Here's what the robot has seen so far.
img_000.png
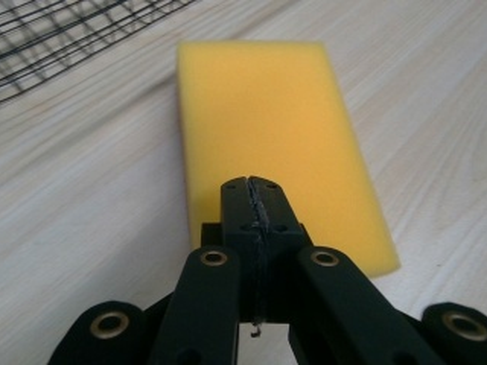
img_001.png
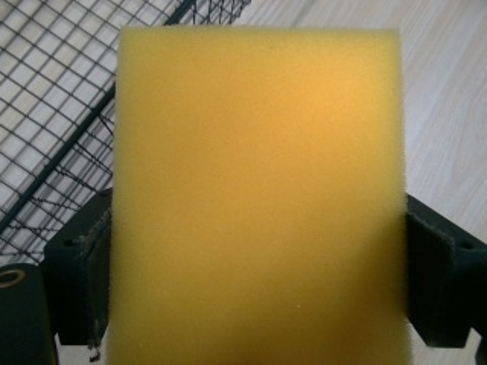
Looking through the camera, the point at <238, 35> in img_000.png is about 192 mm away.
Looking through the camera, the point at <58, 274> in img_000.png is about 124 mm away.
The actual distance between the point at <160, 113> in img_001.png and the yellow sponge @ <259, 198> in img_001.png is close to 30 mm.
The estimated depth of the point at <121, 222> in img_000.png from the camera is 136 mm.
